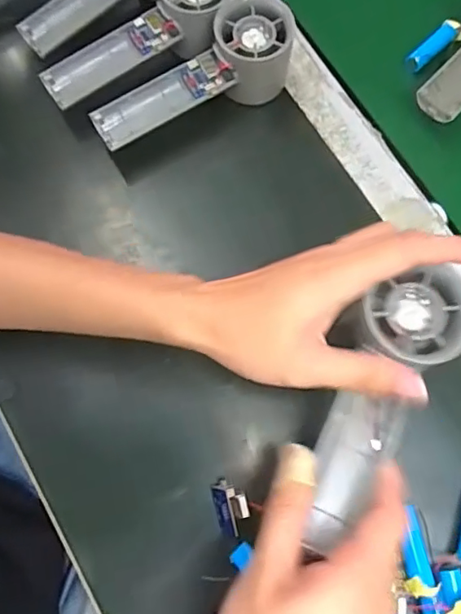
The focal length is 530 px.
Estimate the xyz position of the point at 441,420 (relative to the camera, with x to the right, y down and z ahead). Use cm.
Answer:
(15.1, 8.0, 37.9)

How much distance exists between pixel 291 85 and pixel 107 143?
15.6 centimetres

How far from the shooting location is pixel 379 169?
408mm

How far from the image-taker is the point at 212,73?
0.382 meters

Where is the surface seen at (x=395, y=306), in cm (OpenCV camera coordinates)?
(8.7, -0.1, 28.1)

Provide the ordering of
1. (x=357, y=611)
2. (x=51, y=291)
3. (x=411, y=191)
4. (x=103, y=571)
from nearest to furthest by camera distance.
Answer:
(x=357, y=611), (x=51, y=291), (x=103, y=571), (x=411, y=191)

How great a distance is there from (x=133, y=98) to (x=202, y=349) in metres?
0.210

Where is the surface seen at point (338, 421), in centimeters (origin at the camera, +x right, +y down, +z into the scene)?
(5.6, 5.9, 27.7)

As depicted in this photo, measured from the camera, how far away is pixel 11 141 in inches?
16.28

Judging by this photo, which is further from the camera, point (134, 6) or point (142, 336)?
point (134, 6)

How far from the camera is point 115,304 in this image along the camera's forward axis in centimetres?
29.9

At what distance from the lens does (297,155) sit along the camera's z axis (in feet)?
1.310

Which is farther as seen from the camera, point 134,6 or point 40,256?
point 134,6

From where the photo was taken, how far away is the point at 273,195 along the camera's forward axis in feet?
1.323

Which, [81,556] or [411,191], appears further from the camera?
[411,191]

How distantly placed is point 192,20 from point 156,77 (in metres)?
0.048

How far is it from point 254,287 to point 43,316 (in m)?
0.132

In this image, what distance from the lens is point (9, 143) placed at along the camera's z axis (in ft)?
1.357

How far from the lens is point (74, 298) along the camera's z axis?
1.005 feet

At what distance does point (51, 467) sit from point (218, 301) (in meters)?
0.172

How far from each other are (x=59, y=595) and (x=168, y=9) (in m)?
0.502

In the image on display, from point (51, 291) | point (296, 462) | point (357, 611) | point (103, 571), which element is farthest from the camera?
point (103, 571)

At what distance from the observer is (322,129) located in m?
0.416
